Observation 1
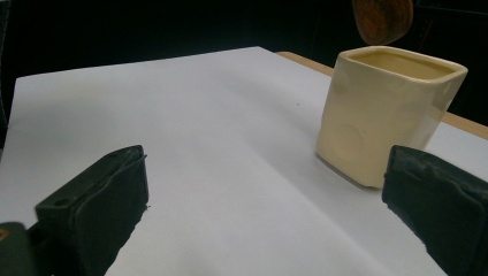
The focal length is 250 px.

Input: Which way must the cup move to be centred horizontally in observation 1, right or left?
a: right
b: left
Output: b
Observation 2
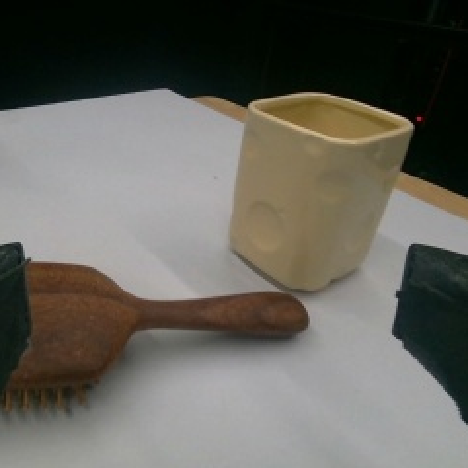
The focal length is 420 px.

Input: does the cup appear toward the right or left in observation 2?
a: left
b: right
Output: b
